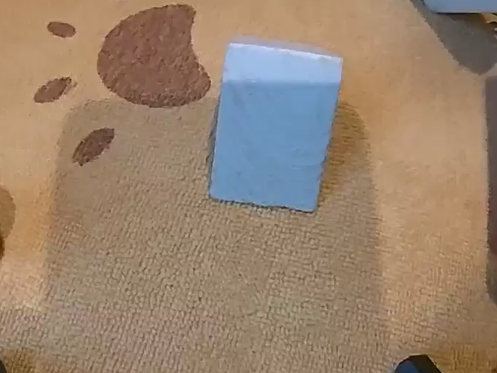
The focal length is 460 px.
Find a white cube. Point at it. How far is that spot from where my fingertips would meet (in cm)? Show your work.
Where the fingertips would meet: pixel (197, 345), depth ≈ 13.1 cm
White cube: pixel (277, 105), depth ≈ 11.2 cm
Ahead = object depth - fingertip depth = 11.2 - 13.1 = -1.9 cm
Right of the fingertips ≈ 2.0 cm
Down from the fingertips ≈ -6.6 cm
Distance = sqrt(ahead^2 + right^2 + down^2) = sqrt((-1.9)^2 + 2.0^2 + (-6.6)^2) = 7.2 cm
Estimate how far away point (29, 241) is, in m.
0.123
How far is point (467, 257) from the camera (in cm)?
12.2
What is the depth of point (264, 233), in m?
0.124
